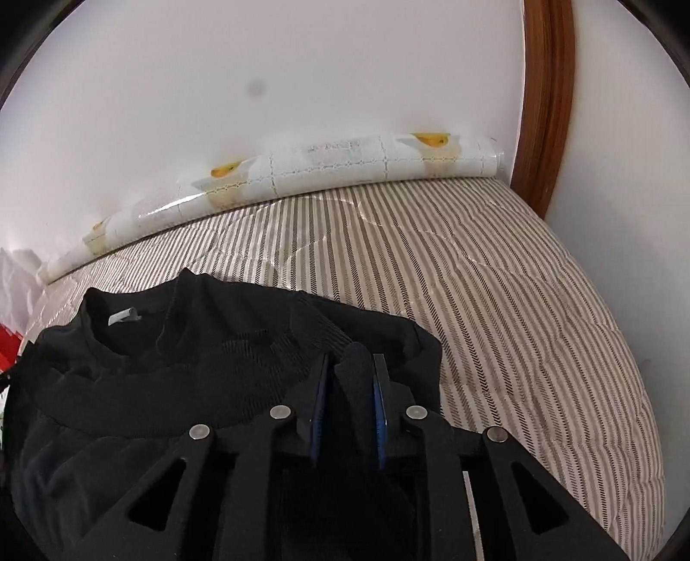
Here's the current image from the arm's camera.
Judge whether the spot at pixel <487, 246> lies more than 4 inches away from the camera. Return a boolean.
true
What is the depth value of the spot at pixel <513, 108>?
11.1 inches
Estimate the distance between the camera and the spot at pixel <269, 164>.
11.7 inches
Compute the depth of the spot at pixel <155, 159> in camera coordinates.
10.9 inches
